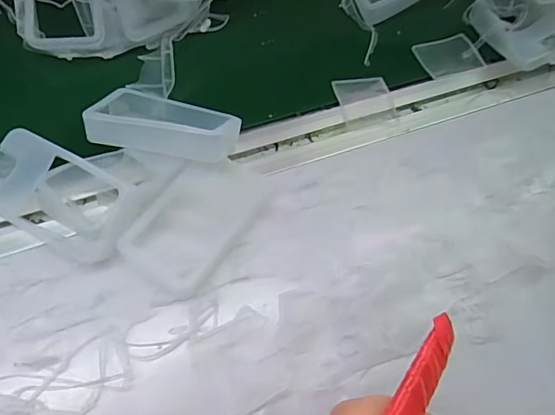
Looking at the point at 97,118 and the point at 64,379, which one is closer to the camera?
the point at 64,379

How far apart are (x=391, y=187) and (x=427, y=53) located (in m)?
0.155

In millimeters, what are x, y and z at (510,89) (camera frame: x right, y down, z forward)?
(202, -102, 408)

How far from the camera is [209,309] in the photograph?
28.9cm

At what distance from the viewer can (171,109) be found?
35.3 cm

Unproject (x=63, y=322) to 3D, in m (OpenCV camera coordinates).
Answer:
(-0.125, 0.067, 0.274)

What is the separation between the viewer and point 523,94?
40.3cm

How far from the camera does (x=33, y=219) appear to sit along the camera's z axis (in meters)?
0.306

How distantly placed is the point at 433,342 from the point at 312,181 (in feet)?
0.532

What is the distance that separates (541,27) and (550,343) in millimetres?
265

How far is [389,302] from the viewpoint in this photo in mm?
298

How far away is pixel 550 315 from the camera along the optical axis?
31.6 cm

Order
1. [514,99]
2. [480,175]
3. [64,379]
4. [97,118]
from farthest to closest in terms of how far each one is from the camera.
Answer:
[514,99]
[480,175]
[97,118]
[64,379]

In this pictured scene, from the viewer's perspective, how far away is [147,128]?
0.311 meters

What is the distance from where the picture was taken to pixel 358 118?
0.370m

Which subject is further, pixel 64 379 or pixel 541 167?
pixel 541 167

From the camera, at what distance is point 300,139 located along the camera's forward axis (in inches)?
14.35

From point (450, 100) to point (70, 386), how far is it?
352 millimetres

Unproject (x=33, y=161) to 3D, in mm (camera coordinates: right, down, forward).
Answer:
(-151, -28, 291)

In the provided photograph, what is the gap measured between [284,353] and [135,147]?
0.165m

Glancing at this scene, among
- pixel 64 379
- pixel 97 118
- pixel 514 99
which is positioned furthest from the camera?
pixel 514 99

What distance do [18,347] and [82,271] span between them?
5.3cm

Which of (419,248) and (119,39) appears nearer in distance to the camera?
(419,248)
